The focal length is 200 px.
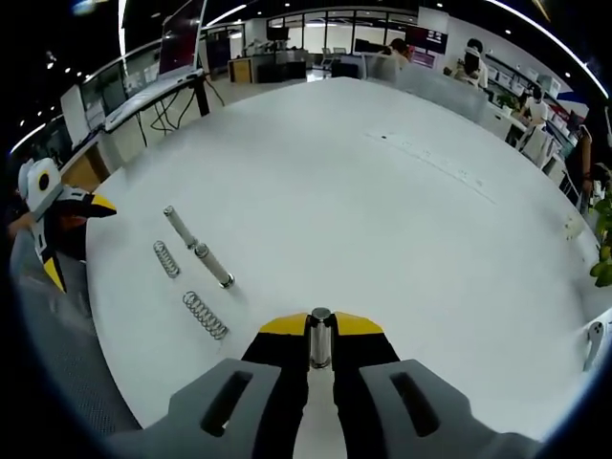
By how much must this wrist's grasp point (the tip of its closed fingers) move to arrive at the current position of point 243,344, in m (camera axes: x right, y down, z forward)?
(-0.062, 0.036, 0.014)

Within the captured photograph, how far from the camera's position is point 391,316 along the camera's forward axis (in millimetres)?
156

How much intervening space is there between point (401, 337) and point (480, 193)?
11.89 inches

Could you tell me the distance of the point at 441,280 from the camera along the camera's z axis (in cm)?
17.5

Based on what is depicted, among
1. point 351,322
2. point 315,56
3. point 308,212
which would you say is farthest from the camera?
point 315,56

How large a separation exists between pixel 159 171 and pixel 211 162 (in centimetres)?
12.6

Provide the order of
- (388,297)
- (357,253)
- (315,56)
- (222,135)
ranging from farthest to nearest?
(315,56), (222,135), (357,253), (388,297)

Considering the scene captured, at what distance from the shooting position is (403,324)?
0.493 ft

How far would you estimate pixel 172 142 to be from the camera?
38.5cm

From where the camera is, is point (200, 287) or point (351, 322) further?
point (200, 287)

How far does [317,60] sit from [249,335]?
5.865m

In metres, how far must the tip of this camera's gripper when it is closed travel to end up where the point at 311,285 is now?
0.052

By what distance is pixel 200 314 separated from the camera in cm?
15.1

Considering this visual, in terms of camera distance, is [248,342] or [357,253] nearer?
[248,342]

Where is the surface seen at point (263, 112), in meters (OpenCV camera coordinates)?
(-0.131, -0.295, 0.458)

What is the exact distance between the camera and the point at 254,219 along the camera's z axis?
22.5 centimetres

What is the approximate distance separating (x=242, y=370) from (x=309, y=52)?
603.5cm

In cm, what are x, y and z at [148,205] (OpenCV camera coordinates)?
(-26.3, -3.3, 24.3)

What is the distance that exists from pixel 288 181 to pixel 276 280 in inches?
5.61

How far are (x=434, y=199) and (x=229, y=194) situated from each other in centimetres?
28.7

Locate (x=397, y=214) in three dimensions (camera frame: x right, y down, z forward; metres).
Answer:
(0.101, -0.013, 0.232)

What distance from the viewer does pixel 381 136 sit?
0.370 meters

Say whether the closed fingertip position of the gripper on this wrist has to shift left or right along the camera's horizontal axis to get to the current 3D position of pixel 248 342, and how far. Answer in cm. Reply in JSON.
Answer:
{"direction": "left", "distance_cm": 5.8}

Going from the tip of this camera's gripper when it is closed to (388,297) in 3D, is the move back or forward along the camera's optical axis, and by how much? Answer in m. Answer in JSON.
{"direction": "forward", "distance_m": 0.042}

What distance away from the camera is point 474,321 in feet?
0.465

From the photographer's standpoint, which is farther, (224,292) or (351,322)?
(224,292)

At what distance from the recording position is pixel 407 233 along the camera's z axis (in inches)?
8.42
